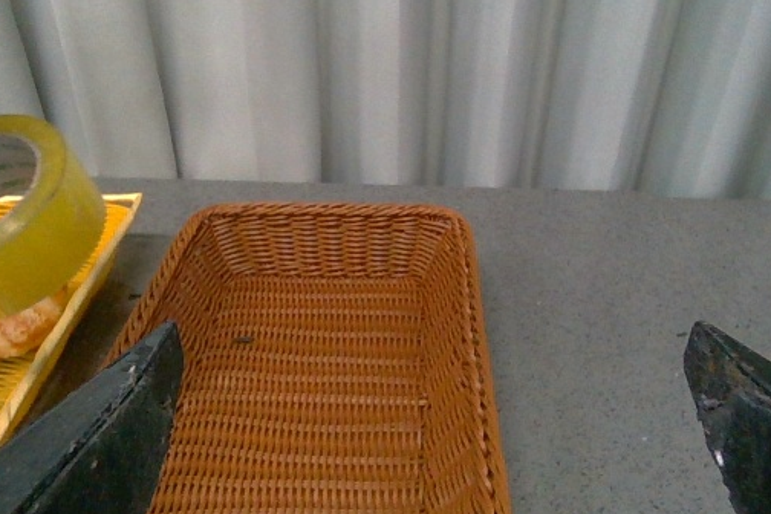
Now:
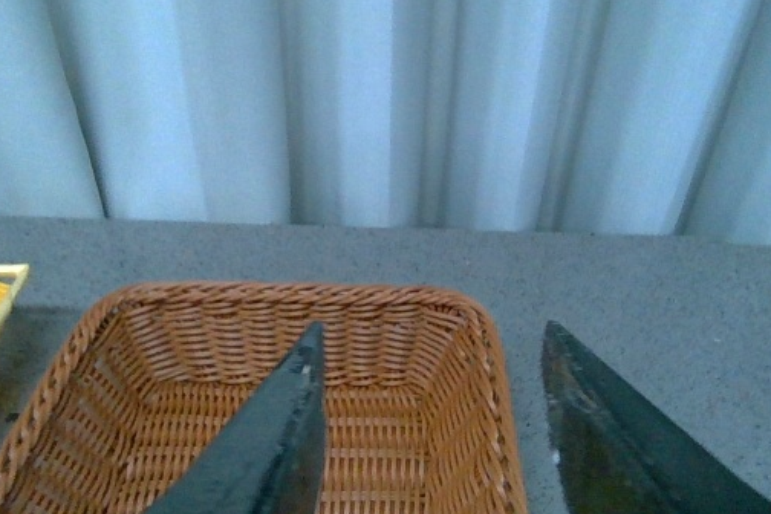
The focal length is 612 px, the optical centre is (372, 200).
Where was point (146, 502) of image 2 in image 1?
[232, 337]
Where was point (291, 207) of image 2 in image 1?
[321, 171]
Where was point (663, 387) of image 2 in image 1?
[595, 283]
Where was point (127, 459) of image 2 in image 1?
[217, 315]
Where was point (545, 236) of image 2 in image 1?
[519, 190]
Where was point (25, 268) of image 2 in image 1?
[139, 195]
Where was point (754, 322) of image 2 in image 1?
[671, 245]
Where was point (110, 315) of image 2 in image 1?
[203, 224]
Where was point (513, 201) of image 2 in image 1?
[493, 163]
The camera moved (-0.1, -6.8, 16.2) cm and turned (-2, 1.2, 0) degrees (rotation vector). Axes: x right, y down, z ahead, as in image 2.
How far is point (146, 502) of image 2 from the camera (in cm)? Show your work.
In image 1: (232, 337)
Lens distortion: small
With the camera's turn undone = (232, 337) rotated by (2, -1.2, 0) degrees = (220, 315)
Shift in y = 315 - 502 = -187 px
Pixels from centre = 315 - 200 = 115 px
Depth = (focal length * move down - pixels from centre * move ahead) / shift = (612 * (-6.8) - 115 * 16.2) / (-187) = (-4161.6 - 1863) / (-187) = -6024.6 / (-187) = 32.2 cm
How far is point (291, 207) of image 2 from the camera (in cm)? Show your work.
In image 1: (321, 171)
Lens distortion: small
With the camera's turn undone = (321, 171) rotated by (2, -1.2, 0) degrees = (308, 149)
Shift in y = 149 - 207 = -58 px
Pixels from centre = 149 - 200 = -51 px
Depth = (focal length * move down - pixels from centre * move ahead) / shift = (612 * (-6.8) - (-51) * 16.2) / (-58) = (-4161.6 - (-826.2)) / (-58) = -3335.4 / (-58) = 57.5 cm
